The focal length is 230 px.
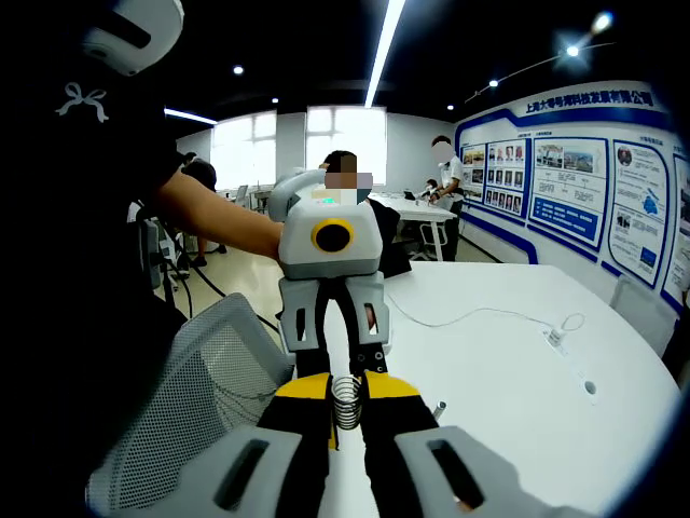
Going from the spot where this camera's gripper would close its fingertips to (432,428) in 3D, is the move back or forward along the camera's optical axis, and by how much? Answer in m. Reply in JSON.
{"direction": "back", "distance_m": 0.071}

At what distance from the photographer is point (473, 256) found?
326.7 cm

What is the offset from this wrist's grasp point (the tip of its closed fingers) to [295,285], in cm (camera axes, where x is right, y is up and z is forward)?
(-4.5, 4.7, 4.9)

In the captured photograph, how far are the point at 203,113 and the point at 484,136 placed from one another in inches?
226.82

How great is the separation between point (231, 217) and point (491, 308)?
62.8cm

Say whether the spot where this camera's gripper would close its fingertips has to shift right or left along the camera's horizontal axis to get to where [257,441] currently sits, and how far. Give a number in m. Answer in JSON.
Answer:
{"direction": "left", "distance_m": 0.030}

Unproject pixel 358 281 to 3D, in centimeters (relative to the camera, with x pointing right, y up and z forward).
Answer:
(0.8, -1.1, 18.0)

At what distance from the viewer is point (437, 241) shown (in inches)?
86.64

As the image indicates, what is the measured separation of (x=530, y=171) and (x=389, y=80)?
9.242 feet

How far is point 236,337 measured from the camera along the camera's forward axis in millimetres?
289

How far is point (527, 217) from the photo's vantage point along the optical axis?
2210mm

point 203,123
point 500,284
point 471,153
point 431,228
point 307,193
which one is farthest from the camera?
point 203,123

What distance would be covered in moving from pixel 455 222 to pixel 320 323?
8.587 ft

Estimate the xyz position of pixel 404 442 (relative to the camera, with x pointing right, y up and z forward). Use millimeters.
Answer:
(16, -50, 49)

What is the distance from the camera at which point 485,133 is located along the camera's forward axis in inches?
112.46

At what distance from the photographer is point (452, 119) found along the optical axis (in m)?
3.838

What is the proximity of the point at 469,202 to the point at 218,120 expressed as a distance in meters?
5.809

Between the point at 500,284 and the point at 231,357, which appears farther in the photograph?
the point at 500,284

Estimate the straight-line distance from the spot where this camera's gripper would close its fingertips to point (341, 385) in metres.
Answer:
0.017

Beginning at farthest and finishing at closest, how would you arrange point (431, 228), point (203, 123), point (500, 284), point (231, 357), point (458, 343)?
point (203, 123)
point (431, 228)
point (500, 284)
point (458, 343)
point (231, 357)

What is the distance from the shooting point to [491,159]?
287.7 cm

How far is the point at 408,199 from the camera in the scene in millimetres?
3302

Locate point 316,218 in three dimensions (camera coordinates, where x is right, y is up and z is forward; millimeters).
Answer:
(-20, 30, 140)

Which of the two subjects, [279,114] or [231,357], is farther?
[279,114]

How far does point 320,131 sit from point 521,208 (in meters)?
3.981

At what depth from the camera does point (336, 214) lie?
140mm
